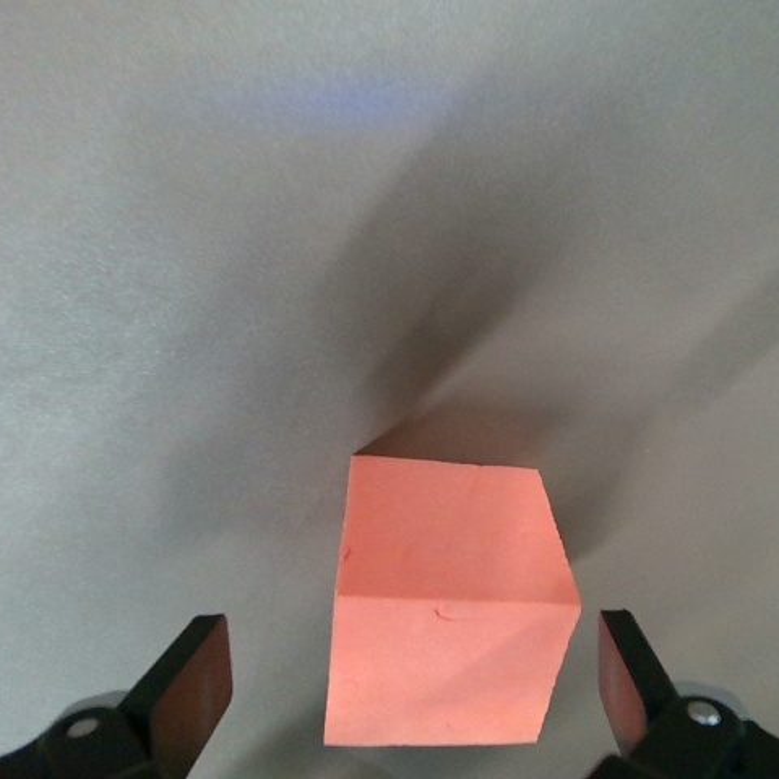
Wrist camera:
Let's figure out how wide the orange block is. In centimeters, please.
5.7 cm
Give me the range from the camera to the orange block. In centimeters, please.
14.5 cm
